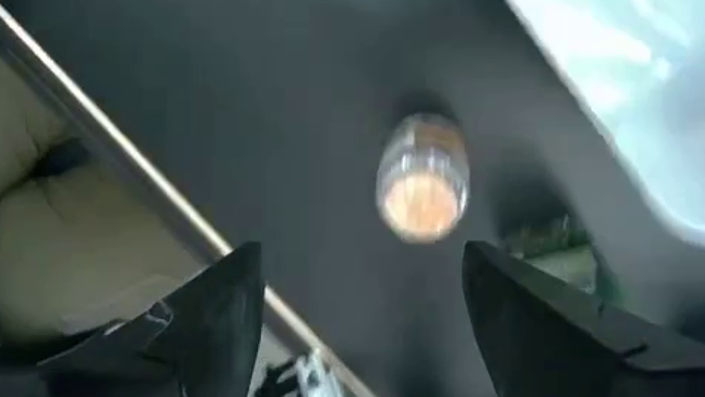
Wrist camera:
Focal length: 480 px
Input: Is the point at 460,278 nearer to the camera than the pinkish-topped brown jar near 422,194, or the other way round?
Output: The pinkish-topped brown jar near 422,194
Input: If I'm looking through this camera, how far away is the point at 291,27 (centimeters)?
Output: 23.9 cm
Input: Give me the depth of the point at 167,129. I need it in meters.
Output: 0.281 m
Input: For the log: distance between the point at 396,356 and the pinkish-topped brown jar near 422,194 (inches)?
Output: 6.6 in
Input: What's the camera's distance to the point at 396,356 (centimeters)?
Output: 32.2 cm
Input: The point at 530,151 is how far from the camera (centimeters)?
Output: 24.2 cm
